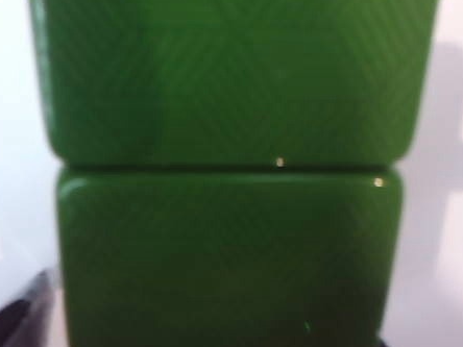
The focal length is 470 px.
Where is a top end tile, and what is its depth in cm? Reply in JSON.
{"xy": [230, 20], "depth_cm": 5.1}
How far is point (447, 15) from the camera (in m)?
0.10
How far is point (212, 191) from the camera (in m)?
0.06
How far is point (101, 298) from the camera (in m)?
0.06
